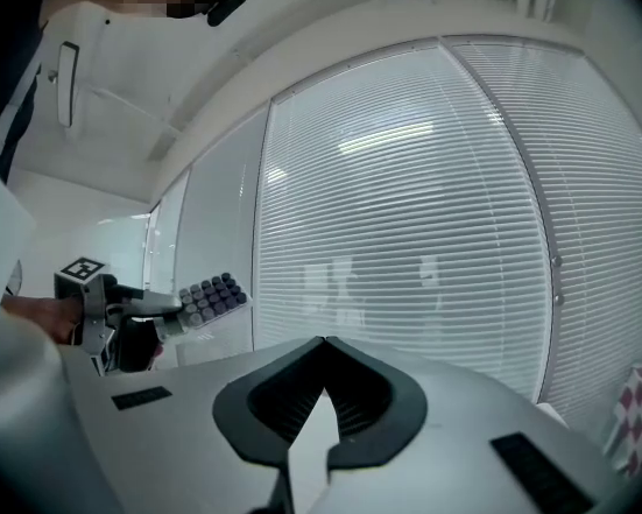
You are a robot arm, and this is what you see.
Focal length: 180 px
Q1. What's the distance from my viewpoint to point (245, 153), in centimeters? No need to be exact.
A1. 93 centimeters

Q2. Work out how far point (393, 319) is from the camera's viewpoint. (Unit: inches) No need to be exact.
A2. 19 inches

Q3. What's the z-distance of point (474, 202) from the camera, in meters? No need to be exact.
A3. 0.39 meters

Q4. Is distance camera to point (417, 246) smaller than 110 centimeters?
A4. yes

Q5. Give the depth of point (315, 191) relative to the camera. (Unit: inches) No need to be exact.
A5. 26 inches

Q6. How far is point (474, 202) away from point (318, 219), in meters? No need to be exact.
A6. 0.52 meters

